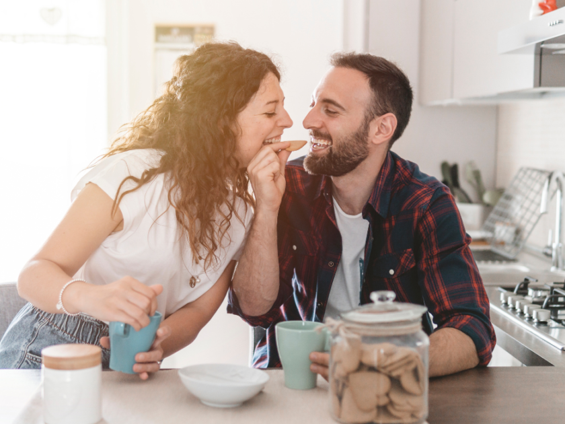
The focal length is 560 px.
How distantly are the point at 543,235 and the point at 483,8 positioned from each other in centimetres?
104

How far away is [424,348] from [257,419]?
258mm

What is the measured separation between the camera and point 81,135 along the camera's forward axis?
3.07m

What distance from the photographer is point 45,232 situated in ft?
10.2

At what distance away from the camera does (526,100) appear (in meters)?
2.65

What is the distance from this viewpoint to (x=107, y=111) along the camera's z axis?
3.05 meters

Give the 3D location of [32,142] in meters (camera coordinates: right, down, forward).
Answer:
(-1.37, -0.38, 3.06)

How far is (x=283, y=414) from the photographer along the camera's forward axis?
0.82 metres

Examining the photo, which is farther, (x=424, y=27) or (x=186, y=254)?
(x=424, y=27)

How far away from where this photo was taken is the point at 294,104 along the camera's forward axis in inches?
114

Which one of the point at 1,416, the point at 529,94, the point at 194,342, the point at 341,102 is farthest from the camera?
the point at 194,342

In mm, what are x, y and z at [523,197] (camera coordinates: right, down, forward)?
(1153, -69, 2690)

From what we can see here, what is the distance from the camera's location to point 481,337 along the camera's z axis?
119 cm

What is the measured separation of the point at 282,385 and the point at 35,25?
2.75 metres

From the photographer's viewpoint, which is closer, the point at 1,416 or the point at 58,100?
the point at 1,416

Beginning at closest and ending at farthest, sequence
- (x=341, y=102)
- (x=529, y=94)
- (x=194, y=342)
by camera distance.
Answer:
(x=341, y=102) < (x=529, y=94) < (x=194, y=342)

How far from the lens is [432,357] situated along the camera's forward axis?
1047 mm

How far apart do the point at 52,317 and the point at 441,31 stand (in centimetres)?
223

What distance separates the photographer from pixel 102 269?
1266 mm

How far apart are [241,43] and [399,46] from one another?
32.4 inches

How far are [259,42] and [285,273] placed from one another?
66.1 inches

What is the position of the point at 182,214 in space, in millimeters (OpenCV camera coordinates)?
(-227, 5, 1273)

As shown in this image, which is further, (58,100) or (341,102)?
(58,100)
